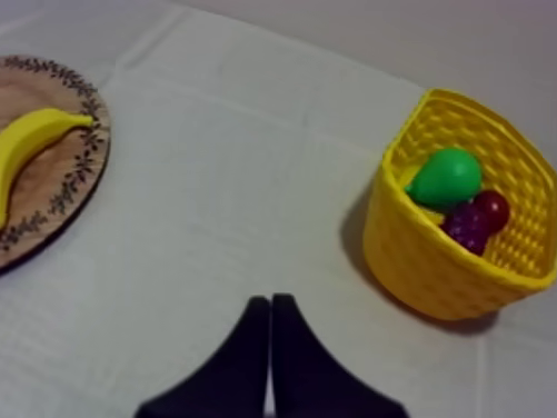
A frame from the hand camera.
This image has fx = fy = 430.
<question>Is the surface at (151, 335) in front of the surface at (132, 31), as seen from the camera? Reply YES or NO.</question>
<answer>YES</answer>
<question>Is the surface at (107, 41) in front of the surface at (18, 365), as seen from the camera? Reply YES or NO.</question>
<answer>NO</answer>
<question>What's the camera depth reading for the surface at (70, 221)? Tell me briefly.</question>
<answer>Roughly 33.6 cm from the viewpoint.</answer>
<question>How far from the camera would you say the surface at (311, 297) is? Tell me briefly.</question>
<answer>It's about 35.2 cm away.</answer>
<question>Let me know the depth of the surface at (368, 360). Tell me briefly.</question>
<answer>I'd estimate 32.8 cm.</answer>
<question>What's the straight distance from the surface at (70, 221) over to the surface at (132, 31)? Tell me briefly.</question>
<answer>31.2 cm or so.</answer>
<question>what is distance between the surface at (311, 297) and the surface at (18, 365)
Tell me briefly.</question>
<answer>23.9 cm or so.</answer>
